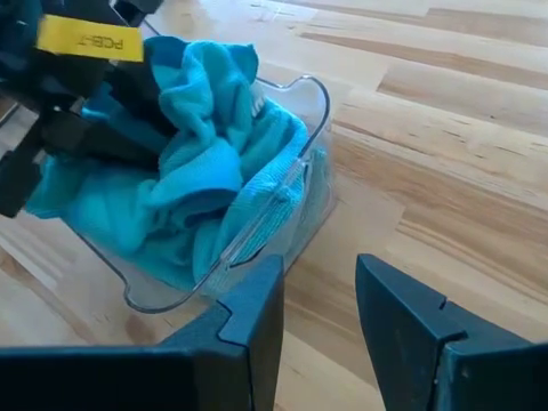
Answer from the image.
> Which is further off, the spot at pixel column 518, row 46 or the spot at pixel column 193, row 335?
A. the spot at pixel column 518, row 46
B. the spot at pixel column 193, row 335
A
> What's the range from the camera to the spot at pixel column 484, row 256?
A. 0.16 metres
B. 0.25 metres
B
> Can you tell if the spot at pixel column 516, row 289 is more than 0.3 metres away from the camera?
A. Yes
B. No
B
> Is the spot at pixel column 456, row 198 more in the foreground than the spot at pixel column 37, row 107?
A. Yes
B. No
B
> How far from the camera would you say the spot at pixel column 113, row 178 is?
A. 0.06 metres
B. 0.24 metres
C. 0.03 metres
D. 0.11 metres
B
